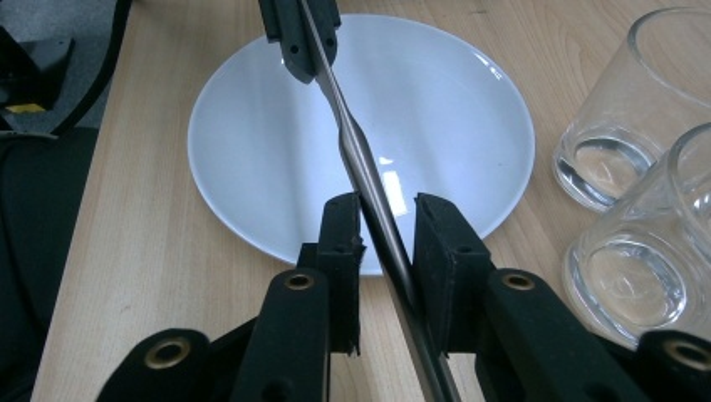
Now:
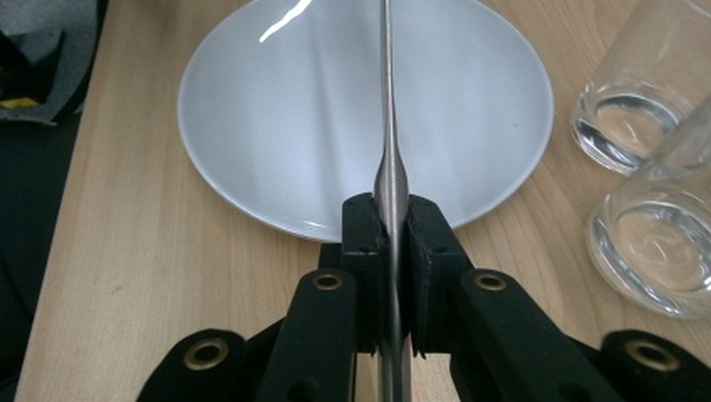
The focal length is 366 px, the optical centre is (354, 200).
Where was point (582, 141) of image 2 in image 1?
[562, 179]
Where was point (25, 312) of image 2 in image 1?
[33, 323]
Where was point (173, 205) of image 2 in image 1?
[180, 229]
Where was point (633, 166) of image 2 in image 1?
[608, 205]
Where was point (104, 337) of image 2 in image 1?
[112, 354]
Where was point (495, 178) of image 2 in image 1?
[478, 215]
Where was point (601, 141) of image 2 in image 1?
[579, 180]
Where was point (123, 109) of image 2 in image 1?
[135, 135]
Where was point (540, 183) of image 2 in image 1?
[522, 218]
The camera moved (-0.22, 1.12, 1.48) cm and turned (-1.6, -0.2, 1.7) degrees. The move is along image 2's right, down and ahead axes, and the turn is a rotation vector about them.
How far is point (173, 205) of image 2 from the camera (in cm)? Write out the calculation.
Match in image 1: (180, 229)
Lens distortion: small
Without the rotation = (180, 229) rotated by (1.6, 0.2, -1.7) degrees = (183, 224)
Parallax in y = 224 − 205 = 19 px
Pixels from centre = 224 − 200 = 24 px
Depth = (focal length × move down − pixels from centre × move ahead) ÷ parallax = (366 × 1.12 − 24 × 1.48) ÷ 19 = (409.92 − 35.52) ÷ 19 = 374.4 ÷ 19 = 19.7 cm
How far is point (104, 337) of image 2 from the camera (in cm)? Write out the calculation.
Match in image 1: (112, 354)
Lens distortion: small
Without the rotation = (112, 354) rotated by (1.6, 0.2, -1.7) degrees = (121, 349)
Parallax in x = 121 − 104 = 17 px
Pixels from centre = 121 − 354 = -233 px
Depth = (focal length × move right − pixels from centre × move ahead) ÷ parallax = (366 × (-0.22) − (-233) × 1.48) ÷ 17 = (-80.52 − (-344.84)) ÷ 17 = 264.32 ÷ 17 = 15.5 cm
